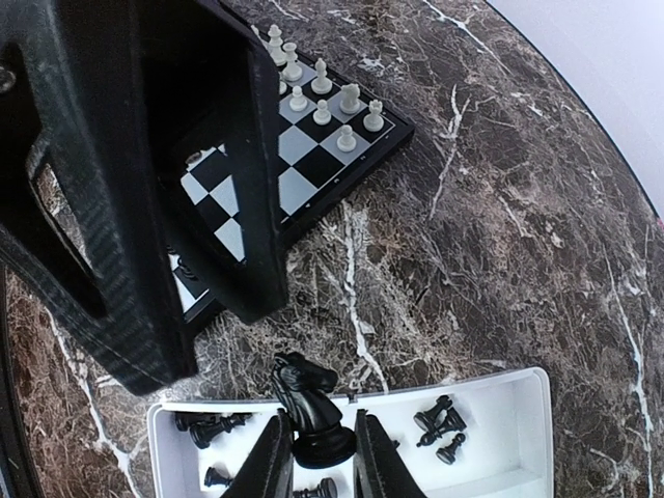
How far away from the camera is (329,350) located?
0.833 feet

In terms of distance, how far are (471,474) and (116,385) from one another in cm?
28.7

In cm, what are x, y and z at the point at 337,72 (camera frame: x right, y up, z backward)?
(1.6, 19.0, -34.9)

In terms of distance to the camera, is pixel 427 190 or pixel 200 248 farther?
pixel 427 190

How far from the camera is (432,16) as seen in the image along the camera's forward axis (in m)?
0.39

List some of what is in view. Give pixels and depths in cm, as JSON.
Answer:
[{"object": "black knight", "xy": [309, 408], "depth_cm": 8.6}, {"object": "white tray", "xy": [508, 410], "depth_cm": 22.6}]

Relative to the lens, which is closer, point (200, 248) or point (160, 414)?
point (200, 248)

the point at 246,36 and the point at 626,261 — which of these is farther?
the point at 626,261

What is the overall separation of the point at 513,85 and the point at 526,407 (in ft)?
1.11

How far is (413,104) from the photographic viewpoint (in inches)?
13.02

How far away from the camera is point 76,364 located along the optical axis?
249 mm

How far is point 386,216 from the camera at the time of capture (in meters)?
0.29

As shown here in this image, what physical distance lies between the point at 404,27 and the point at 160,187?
0.40 m

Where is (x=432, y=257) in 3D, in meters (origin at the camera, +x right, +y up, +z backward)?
(0.088, -0.006, -0.276)

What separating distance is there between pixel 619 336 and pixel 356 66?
38.3cm

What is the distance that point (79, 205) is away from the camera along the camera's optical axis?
44 mm

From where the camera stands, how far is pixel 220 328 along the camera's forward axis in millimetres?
260

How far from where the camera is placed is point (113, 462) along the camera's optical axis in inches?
8.72
